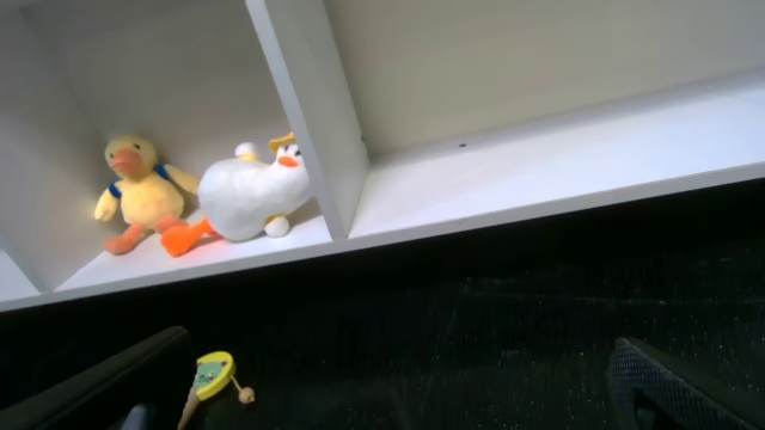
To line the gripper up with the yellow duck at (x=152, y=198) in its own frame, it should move 261 mm to the left and 113 mm down.
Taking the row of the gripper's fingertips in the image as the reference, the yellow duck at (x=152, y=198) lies above it.
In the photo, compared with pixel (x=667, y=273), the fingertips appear lower.
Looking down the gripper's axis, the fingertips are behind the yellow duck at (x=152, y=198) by 315 mm.
